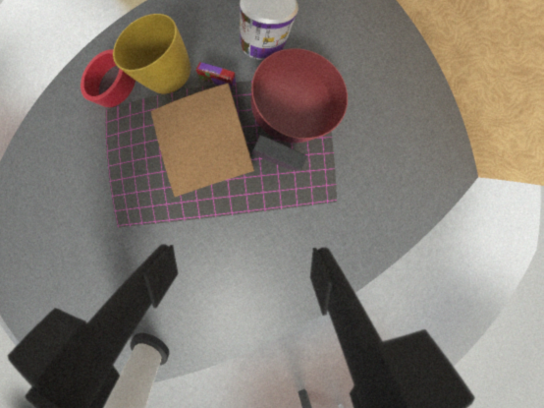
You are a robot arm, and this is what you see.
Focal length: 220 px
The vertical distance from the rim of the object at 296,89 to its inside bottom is 5.5 cm.
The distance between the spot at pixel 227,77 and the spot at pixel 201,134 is 9.1 cm.
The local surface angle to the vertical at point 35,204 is 90°.
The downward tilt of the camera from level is 78°.
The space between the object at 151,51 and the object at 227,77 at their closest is 1.7 cm.
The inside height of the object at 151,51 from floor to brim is 10.0 cm.
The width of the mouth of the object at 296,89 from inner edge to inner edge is 13.1 cm.
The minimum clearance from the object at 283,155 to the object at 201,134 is 0.5 cm.
